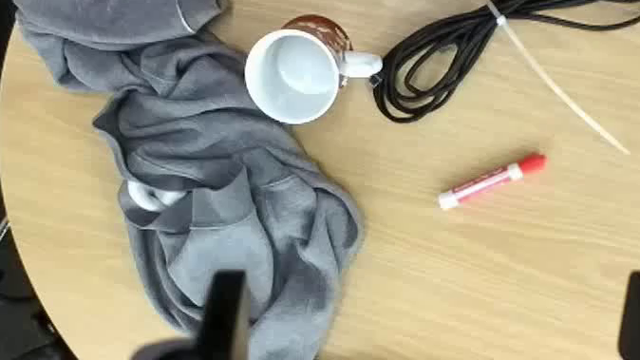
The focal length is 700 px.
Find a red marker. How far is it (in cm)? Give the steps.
Pixel: (513, 171)
Edge pixels: (439, 204), (545, 158)
Apparent size = √((545 - 439)² + (204 - 158)²) = 116 px
Actual size ≈ 11.9 cm
Distance = focal length × actual size / apparent size = 700 × 11.9 / 116 = 71.8 cm
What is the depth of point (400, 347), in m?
0.88
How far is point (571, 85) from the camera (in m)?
0.70
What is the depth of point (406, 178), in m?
0.78
